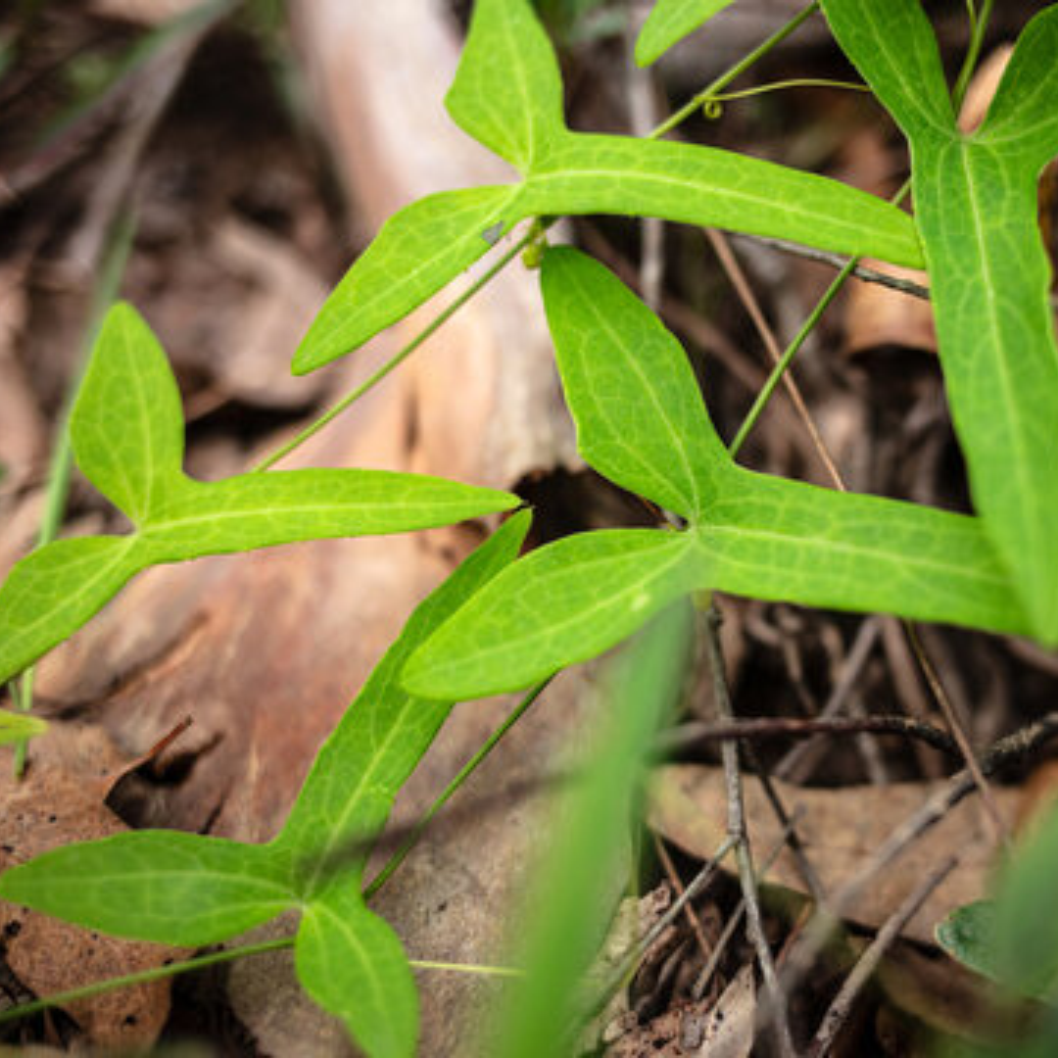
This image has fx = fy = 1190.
> Hey, how wide's the dead leaf fragment seen at x=847, y=836?
1.6 cm
> What's the depth to the dead leaf fragment seen at x=847, y=836?
15.5 cm
> What's the depth of the three-lobed leaf seen at x=733, y=530 in this frame?
12.1 cm
